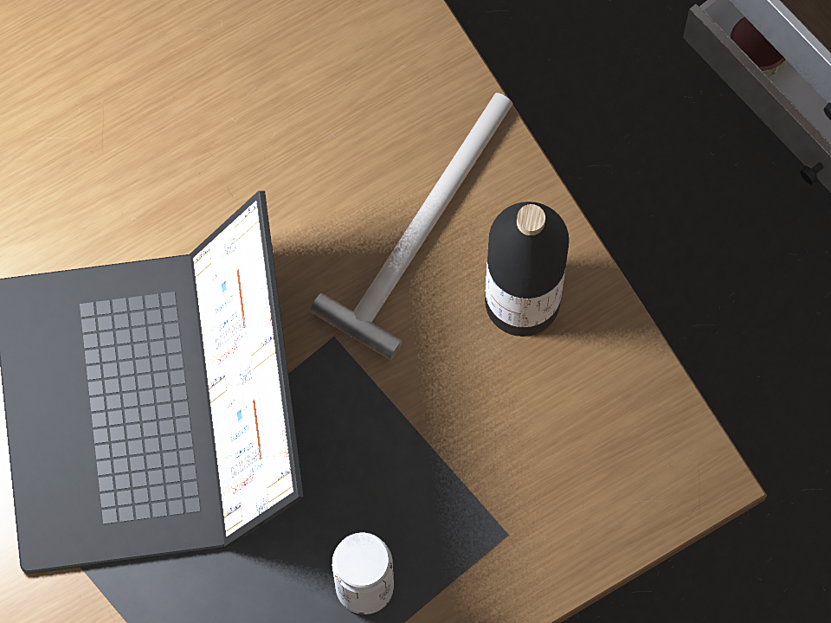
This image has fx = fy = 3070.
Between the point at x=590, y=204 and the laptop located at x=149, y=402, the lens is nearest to the laptop located at x=149, y=402.
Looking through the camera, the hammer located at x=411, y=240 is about 3.6 m away.
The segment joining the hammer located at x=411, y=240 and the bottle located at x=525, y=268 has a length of 0.3 m.
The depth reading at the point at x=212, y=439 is 3.5 m.
